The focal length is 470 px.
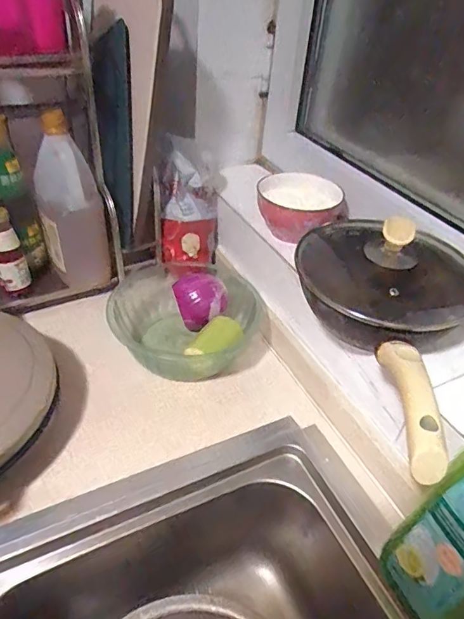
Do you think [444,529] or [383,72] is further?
[383,72]

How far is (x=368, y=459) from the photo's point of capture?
2.117 feet

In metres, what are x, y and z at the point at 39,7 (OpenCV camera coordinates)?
(-0.231, -0.362, 0.560)

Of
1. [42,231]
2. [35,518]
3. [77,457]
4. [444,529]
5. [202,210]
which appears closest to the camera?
[444,529]

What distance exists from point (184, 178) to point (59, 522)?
0.520 meters

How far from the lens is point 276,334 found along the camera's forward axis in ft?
2.355

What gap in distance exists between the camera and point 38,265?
71.6 centimetres

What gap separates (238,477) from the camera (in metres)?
0.552

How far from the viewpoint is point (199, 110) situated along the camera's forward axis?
0.800 meters

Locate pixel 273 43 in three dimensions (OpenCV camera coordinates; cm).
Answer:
(6.9, -44.2, 77.5)

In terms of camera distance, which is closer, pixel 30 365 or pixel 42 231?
pixel 30 365

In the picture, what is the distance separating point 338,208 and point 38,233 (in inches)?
17.56

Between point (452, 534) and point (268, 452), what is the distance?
0.750ft

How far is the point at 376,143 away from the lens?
0.921 metres

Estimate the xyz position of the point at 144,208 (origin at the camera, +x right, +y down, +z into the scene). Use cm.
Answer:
(-14.3, -16.4, 75.9)

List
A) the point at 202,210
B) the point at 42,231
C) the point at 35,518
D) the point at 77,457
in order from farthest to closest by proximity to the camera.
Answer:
the point at 202,210 → the point at 42,231 → the point at 77,457 → the point at 35,518

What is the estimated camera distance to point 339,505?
1.902ft

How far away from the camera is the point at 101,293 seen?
773 mm

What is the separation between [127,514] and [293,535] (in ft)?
0.740

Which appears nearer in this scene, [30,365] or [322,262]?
[30,365]

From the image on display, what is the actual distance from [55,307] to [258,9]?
22.93 inches

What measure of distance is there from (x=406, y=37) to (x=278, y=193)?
0.383 metres

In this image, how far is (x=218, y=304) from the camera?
0.682 meters
